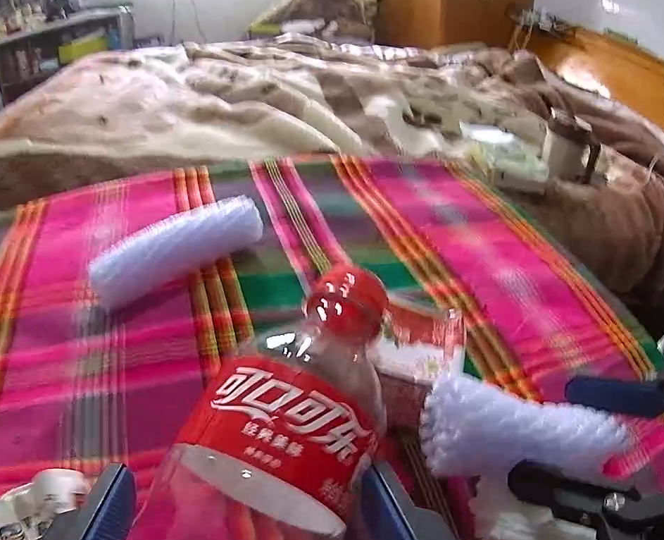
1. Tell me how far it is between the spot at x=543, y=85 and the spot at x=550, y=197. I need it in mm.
~881 mm
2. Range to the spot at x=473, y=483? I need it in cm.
~16.6 cm
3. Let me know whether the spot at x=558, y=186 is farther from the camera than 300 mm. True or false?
true
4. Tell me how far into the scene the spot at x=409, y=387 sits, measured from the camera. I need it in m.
~0.174 m
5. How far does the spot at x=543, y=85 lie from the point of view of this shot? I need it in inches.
~48.8 in
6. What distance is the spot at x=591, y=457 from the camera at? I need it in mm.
~146 mm
